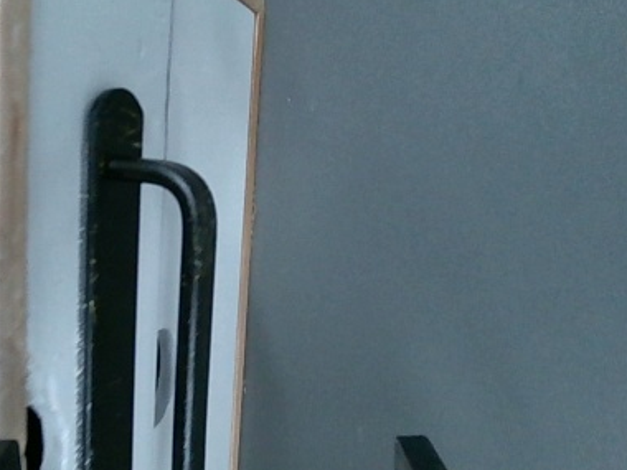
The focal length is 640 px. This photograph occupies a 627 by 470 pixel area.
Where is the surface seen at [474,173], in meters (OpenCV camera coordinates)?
(0.080, -0.030, 0.329)

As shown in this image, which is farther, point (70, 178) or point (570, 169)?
point (570, 169)

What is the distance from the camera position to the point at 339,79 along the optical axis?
337 millimetres

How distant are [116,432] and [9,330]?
7.2cm

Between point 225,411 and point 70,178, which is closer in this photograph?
point 70,178

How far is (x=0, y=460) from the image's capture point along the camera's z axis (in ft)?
0.44

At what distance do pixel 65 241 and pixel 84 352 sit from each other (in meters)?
0.04

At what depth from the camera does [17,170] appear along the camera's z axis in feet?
0.49

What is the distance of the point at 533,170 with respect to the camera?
32.3 centimetres

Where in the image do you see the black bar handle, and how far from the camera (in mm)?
[114, 380], 204 mm

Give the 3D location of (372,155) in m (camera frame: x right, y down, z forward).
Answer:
(0.030, -0.041, 0.338)

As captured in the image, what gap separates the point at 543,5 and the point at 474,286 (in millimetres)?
139

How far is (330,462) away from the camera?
0.36 m

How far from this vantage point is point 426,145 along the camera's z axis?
33.2cm

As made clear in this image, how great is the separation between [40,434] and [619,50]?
294mm

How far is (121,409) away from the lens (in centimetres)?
21.1

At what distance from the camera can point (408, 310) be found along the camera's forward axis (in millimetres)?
344

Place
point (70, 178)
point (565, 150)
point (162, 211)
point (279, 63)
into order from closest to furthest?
point (70, 178) → point (162, 211) → point (565, 150) → point (279, 63)
